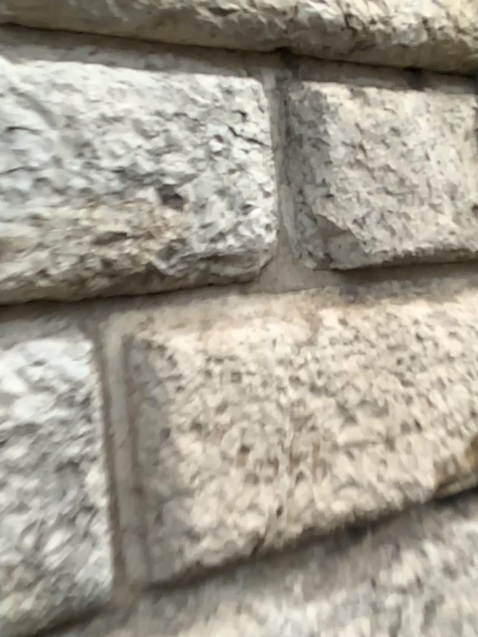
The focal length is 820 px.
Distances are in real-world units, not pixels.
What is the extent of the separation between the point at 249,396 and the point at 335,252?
1.16ft

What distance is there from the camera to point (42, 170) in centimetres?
115

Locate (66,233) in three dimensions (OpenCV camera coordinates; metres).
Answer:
(-0.24, -0.12, 1.17)

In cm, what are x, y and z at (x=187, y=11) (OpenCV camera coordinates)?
(-9, -51, 133)

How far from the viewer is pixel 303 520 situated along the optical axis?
137 centimetres

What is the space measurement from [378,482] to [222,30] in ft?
2.69

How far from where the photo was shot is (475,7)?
5.73 feet

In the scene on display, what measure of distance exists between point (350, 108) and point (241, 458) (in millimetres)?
661

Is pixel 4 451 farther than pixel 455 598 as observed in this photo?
No

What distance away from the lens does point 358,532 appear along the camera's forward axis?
1.50 m

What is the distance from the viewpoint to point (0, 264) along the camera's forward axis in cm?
111

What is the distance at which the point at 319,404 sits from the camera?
1.38m

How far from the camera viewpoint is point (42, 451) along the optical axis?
111 cm

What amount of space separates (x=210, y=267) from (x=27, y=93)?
0.40m

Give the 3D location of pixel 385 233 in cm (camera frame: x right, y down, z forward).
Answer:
(28, -16, 154)

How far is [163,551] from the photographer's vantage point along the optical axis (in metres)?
1.25

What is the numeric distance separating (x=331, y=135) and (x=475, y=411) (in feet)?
2.00

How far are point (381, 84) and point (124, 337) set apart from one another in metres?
0.79

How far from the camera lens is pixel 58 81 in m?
1.18
